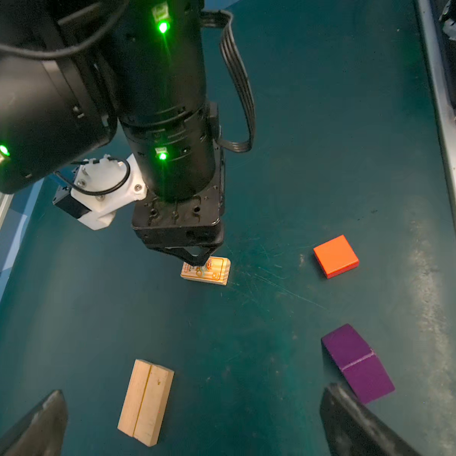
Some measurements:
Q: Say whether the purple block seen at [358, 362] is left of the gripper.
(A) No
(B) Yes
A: (A) No
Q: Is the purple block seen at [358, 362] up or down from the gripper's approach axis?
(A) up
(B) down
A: (B) down
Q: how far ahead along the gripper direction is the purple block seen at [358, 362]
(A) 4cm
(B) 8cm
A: (B) 8cm
